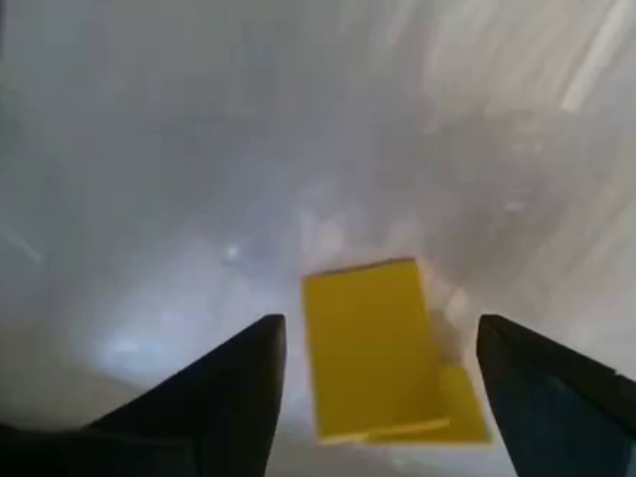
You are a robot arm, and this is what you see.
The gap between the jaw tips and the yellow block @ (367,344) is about 0.006 m.
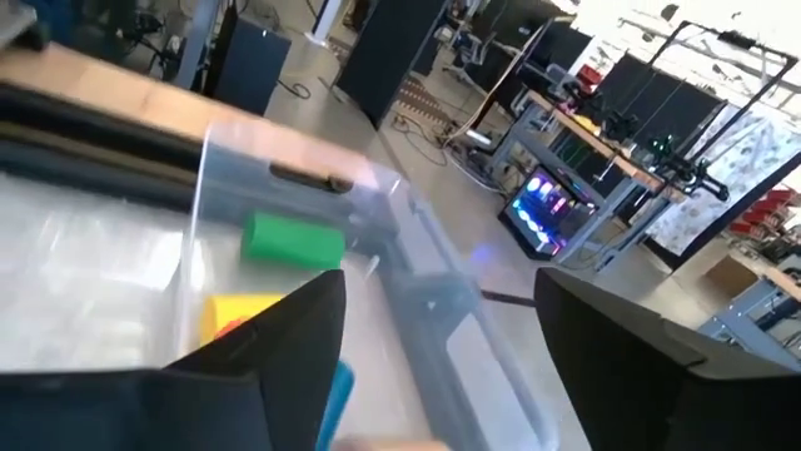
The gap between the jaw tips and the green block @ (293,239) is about 0.163 m.
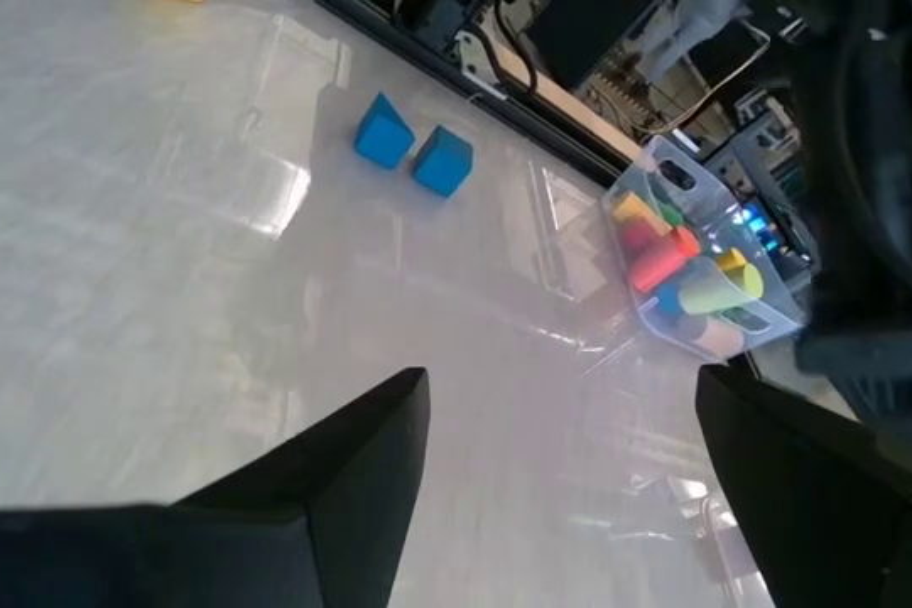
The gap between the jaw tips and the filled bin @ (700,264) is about 0.360 m.
